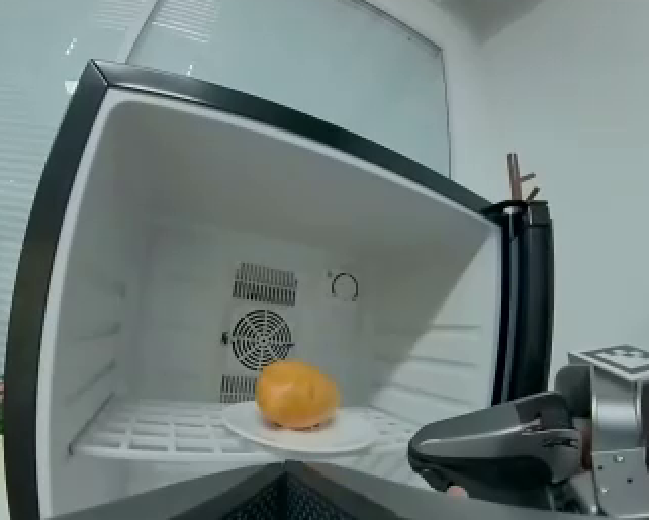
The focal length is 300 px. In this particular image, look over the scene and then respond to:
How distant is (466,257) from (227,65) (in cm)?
80.0

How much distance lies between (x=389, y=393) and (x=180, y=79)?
0.413 metres

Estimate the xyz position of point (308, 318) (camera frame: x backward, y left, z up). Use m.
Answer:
(-0.420, 0.022, -0.082)

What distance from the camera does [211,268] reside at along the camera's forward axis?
370 millimetres

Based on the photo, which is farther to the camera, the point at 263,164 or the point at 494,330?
the point at 494,330

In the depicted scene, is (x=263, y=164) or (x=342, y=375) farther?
(x=342, y=375)

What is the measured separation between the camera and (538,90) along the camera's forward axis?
108.0cm

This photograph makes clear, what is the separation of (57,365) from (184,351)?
0.720 feet

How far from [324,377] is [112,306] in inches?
8.32

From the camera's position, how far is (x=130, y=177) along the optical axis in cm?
21.9

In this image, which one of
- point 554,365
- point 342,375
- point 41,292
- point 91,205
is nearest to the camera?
point 41,292

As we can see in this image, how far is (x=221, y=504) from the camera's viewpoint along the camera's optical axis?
6.4 cm

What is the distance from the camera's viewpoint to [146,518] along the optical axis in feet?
0.172

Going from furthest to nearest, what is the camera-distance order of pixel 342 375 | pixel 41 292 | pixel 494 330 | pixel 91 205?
pixel 342 375 → pixel 494 330 → pixel 91 205 → pixel 41 292

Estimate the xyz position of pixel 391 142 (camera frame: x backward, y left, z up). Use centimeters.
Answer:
(-98.5, -21.9, 38.3)

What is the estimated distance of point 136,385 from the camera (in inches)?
11.84

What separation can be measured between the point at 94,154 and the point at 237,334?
0.268m

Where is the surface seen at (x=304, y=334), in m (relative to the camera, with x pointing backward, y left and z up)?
(-0.413, 0.027, -0.104)

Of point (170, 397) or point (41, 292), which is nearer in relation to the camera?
point (41, 292)

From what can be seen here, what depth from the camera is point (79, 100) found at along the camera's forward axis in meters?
0.149

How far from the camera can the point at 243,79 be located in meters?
0.777

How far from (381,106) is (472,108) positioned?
527 mm

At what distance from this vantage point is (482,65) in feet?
4.486
